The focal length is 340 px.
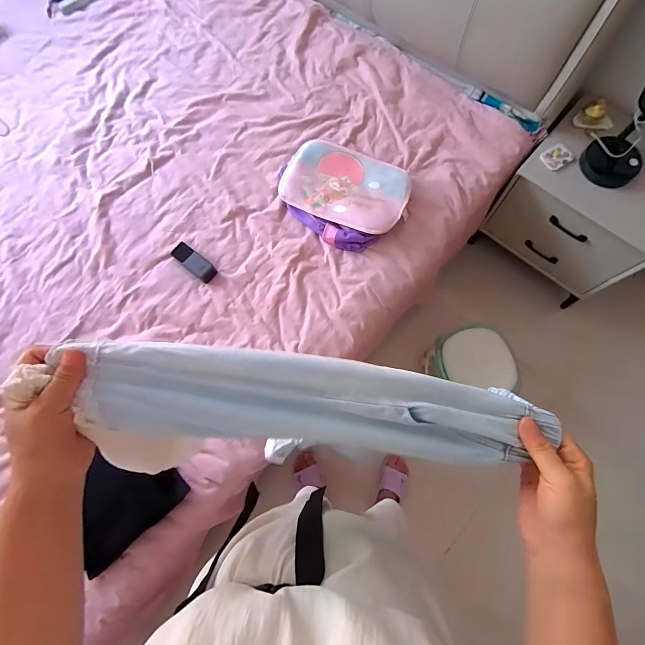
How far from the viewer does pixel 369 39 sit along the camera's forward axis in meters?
1.15

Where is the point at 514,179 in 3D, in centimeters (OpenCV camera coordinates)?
(60.7, -45.1, 103.2)

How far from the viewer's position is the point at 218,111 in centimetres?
113.4

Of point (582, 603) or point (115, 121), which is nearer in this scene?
point (582, 603)

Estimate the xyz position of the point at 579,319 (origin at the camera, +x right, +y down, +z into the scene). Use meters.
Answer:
(1.187, -0.015, 1.487)

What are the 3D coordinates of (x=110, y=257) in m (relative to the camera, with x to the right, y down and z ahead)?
(-0.628, -0.194, 1.035)

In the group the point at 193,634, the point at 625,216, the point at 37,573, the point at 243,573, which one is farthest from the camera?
the point at 625,216

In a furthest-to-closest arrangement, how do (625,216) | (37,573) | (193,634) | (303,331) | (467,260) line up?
(467,260), (625,216), (303,331), (37,573), (193,634)

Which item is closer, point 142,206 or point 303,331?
point 303,331

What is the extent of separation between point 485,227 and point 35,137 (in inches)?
63.29

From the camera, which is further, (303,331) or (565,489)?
(303,331)

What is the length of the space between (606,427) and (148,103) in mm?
2283

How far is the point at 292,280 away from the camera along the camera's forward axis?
3.214 ft

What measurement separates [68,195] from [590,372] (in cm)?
216.4

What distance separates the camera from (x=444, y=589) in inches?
45.55

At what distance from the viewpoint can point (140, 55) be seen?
3.983ft

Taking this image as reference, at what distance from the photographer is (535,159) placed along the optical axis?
990 millimetres

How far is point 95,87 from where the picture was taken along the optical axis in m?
1.21

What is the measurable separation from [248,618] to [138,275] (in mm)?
967

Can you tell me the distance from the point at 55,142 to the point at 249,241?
751mm

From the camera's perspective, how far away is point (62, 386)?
12.13 inches

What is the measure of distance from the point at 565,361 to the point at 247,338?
1.52 meters

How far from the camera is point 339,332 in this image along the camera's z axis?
931 mm
